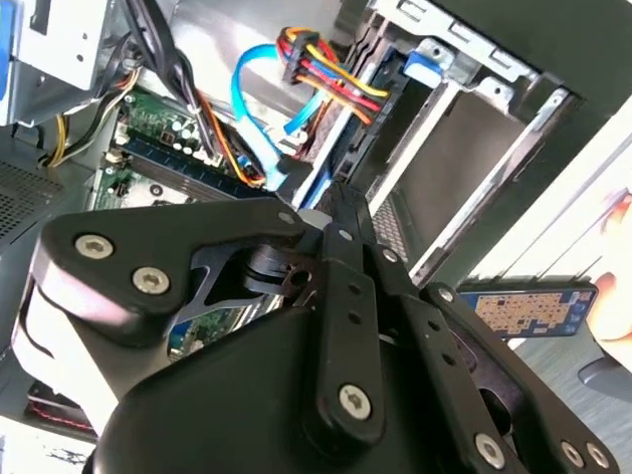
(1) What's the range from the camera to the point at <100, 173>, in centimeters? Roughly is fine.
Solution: about 37 centimeters
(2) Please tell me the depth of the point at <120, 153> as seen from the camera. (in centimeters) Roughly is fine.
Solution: about 34 centimeters
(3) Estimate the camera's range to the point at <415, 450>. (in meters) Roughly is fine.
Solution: about 0.07 meters
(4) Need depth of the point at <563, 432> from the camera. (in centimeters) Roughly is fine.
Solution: about 8 centimeters
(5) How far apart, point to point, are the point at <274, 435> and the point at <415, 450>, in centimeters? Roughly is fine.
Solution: about 3 centimeters
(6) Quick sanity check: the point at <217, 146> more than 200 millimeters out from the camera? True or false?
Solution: true
